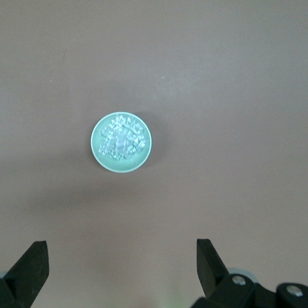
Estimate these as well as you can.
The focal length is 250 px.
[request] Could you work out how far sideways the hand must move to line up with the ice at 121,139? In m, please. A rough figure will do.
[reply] 0.03 meters to the left
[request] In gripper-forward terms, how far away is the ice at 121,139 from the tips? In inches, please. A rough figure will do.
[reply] 17 inches
